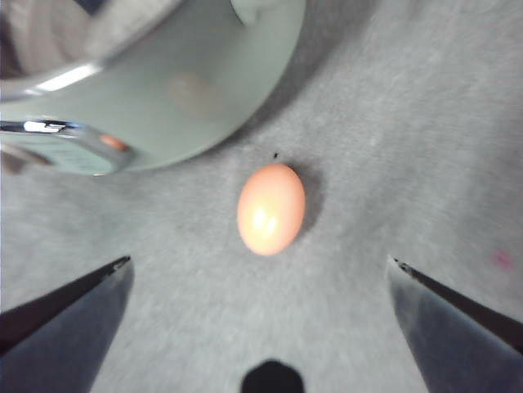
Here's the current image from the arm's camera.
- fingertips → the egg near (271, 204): 9.2 cm
